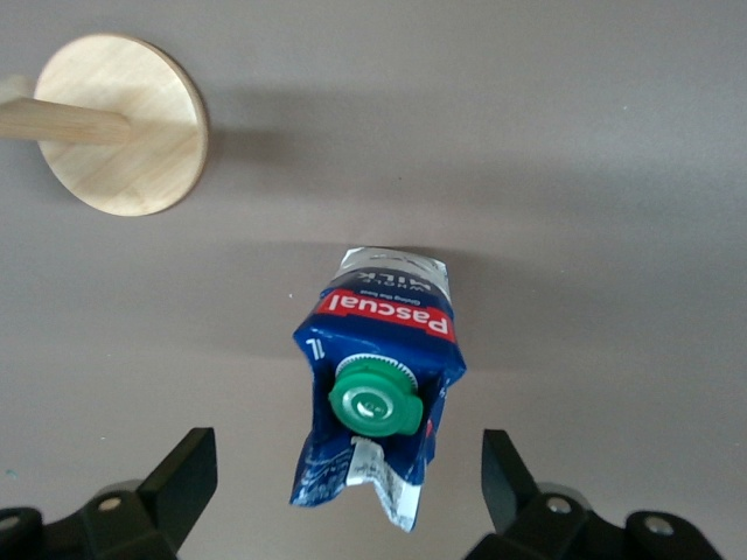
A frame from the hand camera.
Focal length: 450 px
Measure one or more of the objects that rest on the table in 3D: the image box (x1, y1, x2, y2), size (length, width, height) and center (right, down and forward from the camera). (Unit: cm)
- blue milk carton: [291, 247, 466, 531]; [7.7, 6.7, 19.6]; [0.6, 2.8, 25.7] cm

